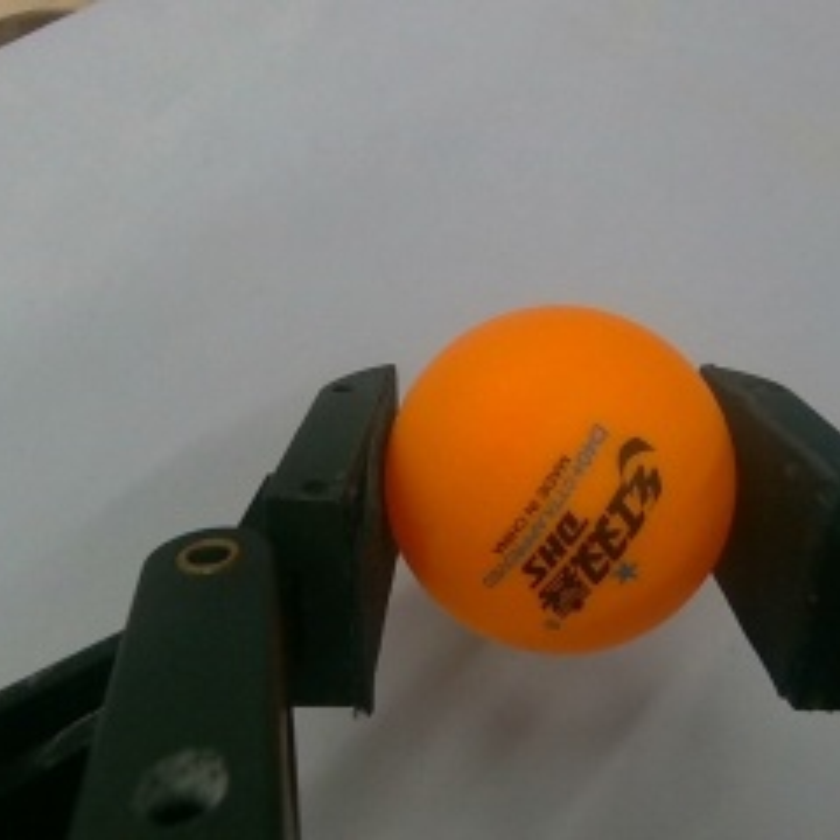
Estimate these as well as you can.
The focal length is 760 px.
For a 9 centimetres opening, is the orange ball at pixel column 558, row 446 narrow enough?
yes
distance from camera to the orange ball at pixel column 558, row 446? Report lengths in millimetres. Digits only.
82
